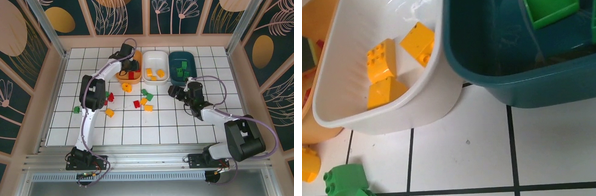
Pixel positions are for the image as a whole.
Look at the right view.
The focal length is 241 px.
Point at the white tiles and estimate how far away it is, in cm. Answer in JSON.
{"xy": [473, 162], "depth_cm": 19.8}
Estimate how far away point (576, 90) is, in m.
0.144
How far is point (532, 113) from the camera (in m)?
0.184
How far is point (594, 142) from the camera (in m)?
0.154
